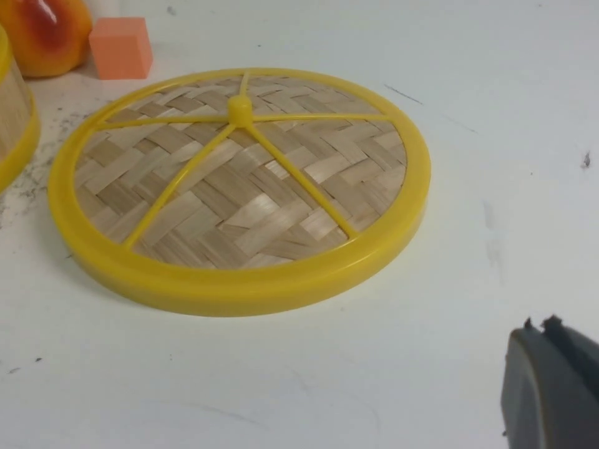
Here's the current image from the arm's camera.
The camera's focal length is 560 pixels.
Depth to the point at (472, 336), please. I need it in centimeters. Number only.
26.0
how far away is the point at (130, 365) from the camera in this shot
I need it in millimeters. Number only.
255
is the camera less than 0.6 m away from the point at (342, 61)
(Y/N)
Y
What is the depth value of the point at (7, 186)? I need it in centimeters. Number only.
35.4
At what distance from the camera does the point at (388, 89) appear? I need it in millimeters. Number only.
430
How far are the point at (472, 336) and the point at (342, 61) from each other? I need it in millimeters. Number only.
281
